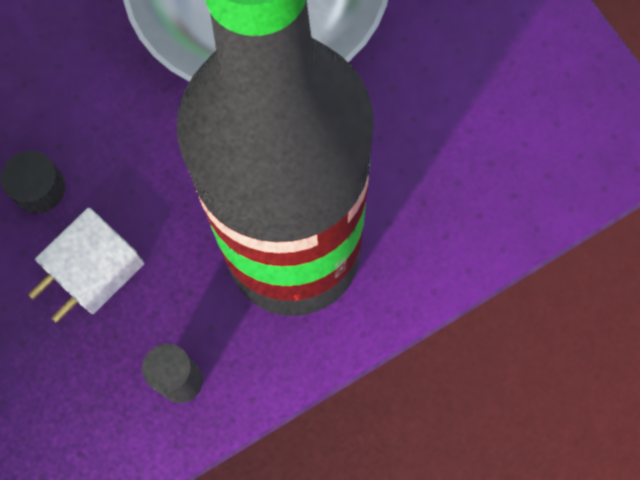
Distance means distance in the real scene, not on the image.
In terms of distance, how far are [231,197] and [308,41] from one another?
8.0 centimetres

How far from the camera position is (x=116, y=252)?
1.726 ft

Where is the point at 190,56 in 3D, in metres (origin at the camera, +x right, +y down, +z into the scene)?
(-0.076, -0.108, 0.572)

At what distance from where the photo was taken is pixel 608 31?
0.588 m

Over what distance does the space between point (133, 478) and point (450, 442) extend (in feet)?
2.603

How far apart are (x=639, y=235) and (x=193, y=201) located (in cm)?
92.0

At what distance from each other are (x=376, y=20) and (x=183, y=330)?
208 millimetres

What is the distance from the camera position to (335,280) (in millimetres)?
495

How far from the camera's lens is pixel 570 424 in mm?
1258

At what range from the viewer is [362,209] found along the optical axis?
433 mm

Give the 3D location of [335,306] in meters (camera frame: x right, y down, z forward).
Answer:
(0.009, 0.037, 0.543)

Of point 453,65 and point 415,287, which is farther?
point 453,65

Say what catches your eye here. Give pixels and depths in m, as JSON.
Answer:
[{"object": "cap", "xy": [33, 182], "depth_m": 0.543}, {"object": "cylinder", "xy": [172, 373], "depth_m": 0.484}]

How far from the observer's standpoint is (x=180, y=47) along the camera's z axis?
0.573m

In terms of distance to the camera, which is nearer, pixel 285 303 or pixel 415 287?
pixel 285 303

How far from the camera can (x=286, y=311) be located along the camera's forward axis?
53.1cm

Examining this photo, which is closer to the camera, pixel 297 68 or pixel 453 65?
pixel 297 68

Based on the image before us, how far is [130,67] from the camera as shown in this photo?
585mm
